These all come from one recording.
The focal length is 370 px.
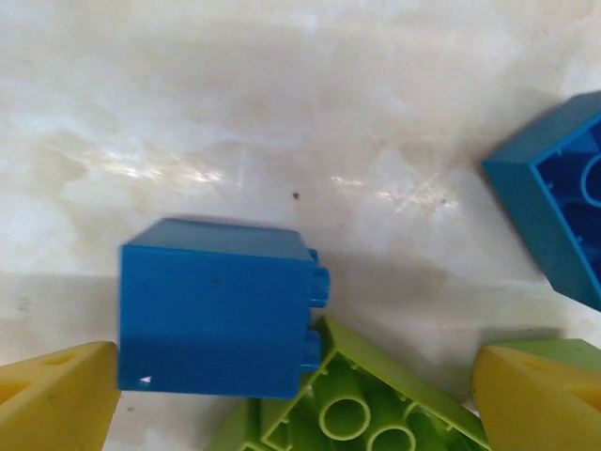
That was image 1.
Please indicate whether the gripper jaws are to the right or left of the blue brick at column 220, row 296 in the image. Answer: right
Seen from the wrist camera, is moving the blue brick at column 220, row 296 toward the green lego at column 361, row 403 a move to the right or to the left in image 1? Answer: right
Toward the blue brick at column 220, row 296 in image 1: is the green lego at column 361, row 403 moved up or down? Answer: up
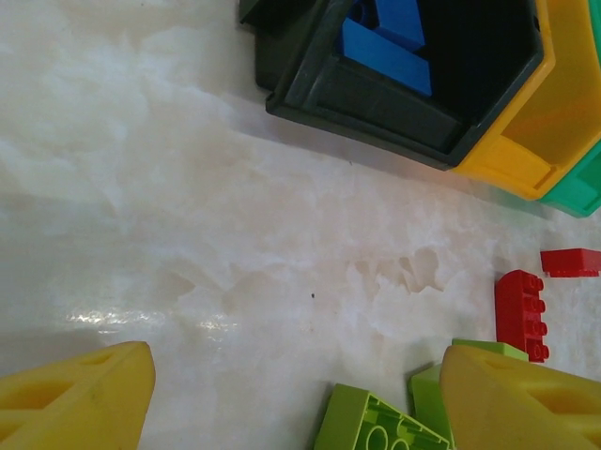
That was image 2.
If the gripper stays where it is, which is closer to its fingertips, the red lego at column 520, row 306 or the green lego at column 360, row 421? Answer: green lego
